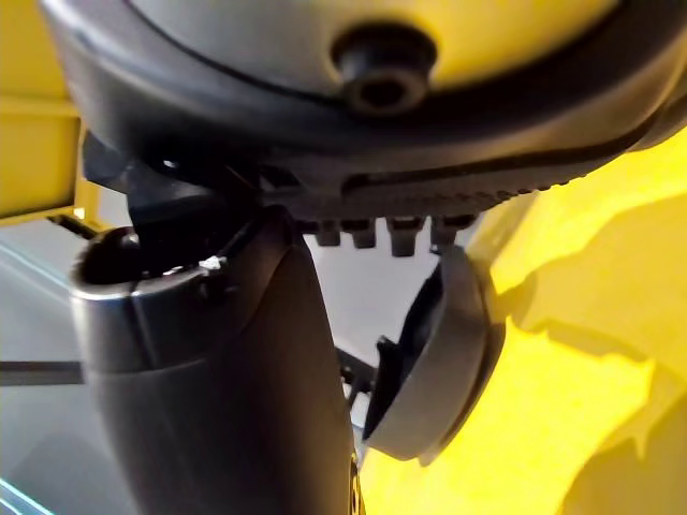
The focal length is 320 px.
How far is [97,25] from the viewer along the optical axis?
0.143 feet

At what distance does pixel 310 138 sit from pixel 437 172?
25mm

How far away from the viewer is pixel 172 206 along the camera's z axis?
2.46 inches

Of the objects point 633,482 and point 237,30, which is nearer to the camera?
point 237,30

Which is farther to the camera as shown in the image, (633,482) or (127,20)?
(633,482)

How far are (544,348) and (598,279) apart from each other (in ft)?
0.135

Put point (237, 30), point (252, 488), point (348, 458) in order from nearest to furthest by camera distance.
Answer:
point (237, 30) → point (252, 488) → point (348, 458)

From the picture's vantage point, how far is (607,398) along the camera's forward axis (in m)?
0.120

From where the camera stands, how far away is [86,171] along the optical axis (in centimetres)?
7.1

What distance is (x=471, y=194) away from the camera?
0.071 m

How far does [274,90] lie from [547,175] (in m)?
0.053

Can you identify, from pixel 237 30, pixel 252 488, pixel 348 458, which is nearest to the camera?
pixel 237 30

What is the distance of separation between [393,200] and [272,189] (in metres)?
0.026

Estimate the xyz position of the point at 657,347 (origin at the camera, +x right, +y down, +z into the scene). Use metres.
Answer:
(0.106, 0.029, 0.111)

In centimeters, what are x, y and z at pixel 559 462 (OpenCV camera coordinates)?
(8.2, 7.9, 12.7)

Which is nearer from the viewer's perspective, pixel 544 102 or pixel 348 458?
pixel 544 102

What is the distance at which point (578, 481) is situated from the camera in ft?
0.381

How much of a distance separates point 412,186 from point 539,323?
150 millimetres

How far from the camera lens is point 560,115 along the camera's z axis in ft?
0.163

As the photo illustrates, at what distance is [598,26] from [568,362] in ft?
0.473

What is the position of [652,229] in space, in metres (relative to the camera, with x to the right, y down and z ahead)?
(0.126, -0.014, 0.135)

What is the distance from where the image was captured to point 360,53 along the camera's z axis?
4.2 cm

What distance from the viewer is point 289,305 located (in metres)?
0.069
